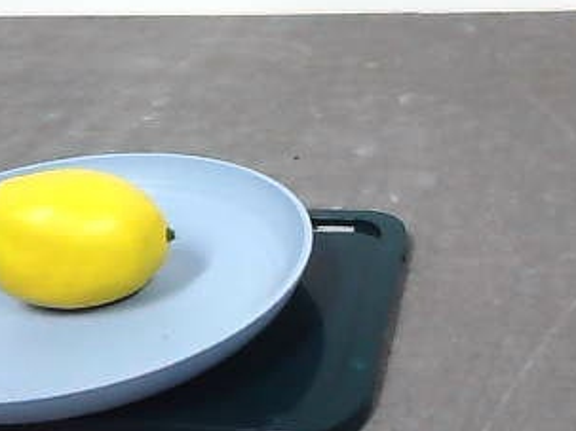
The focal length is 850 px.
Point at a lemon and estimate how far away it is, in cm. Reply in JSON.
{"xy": [69, 240], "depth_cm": 33.0}
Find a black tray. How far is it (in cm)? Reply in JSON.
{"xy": [320, 350], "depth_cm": 33.8}
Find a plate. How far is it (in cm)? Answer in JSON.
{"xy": [227, 264], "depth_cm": 37.8}
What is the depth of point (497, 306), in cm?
36.4
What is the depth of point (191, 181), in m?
0.42
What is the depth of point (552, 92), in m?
0.56
